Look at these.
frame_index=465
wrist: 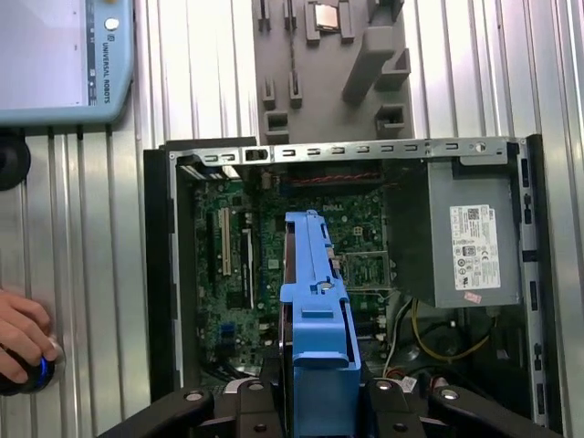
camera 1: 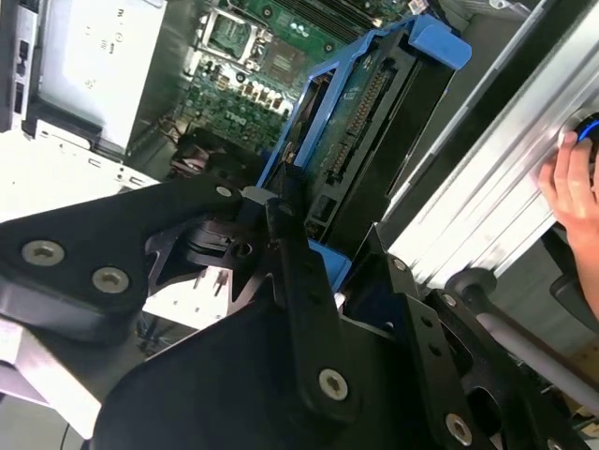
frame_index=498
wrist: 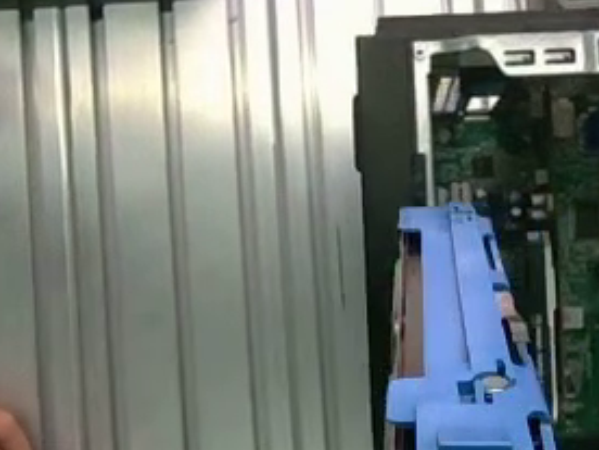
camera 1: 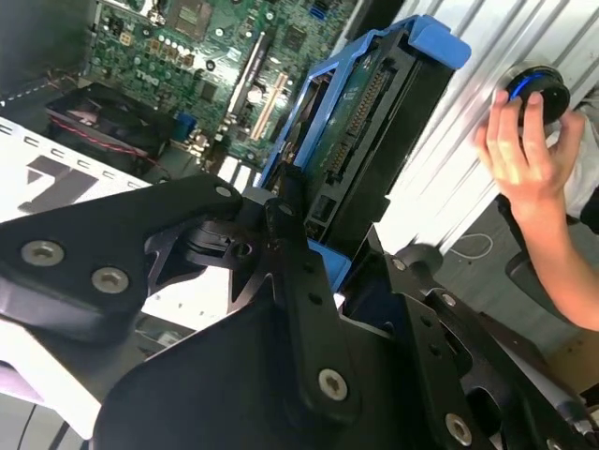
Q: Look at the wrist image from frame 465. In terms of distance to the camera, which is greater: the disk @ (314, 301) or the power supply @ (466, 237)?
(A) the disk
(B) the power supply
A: (B)
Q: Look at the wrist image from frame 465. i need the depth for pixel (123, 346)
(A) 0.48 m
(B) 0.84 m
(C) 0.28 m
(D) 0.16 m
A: (A)
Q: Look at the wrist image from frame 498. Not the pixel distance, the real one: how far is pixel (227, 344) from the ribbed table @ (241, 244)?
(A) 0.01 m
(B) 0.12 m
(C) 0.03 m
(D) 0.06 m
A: (D)
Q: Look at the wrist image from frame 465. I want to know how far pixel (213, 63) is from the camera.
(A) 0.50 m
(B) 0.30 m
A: (A)
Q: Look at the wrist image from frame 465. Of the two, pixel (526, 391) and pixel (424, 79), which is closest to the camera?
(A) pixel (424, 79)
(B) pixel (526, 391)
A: (B)
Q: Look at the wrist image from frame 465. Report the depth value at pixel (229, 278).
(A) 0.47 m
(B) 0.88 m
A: (A)
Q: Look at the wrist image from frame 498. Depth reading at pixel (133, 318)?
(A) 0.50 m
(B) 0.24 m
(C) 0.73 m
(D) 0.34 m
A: (A)
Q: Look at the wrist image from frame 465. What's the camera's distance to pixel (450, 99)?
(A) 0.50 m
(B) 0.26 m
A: (A)
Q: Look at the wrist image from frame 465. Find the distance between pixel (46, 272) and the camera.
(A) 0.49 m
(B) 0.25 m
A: (A)
